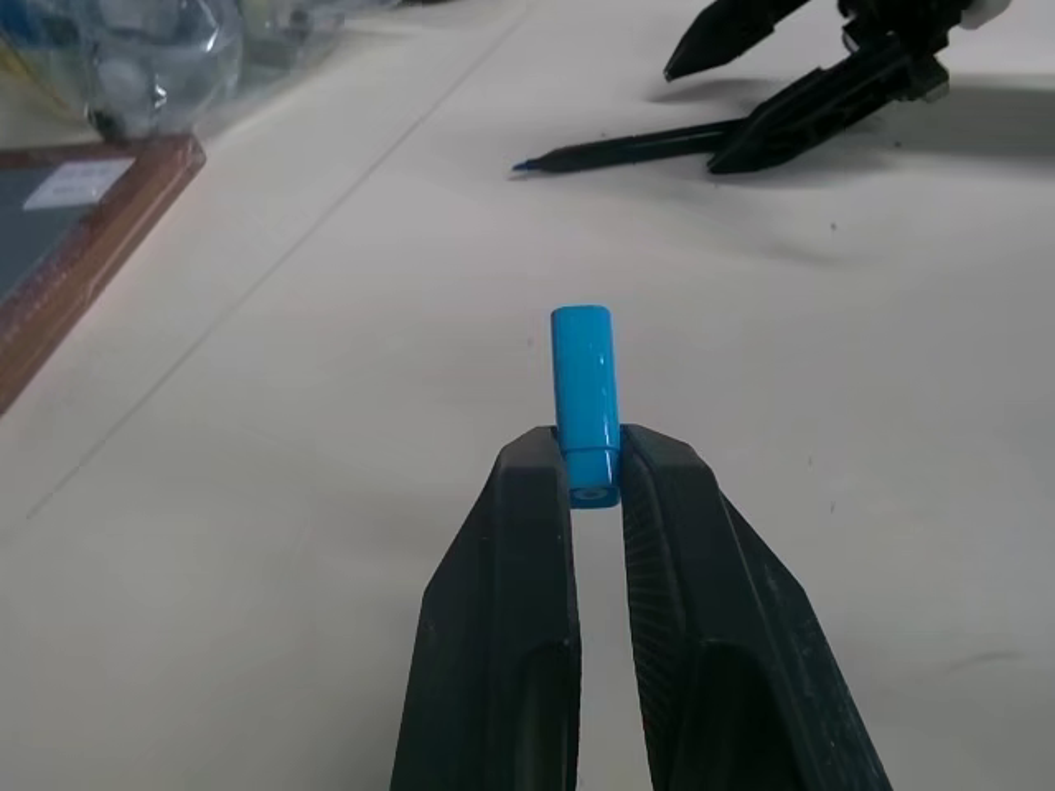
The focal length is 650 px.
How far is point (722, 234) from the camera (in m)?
0.231
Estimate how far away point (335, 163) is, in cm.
31.0
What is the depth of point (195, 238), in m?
0.283
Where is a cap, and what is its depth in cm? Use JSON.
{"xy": [586, 397], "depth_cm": 9.9}
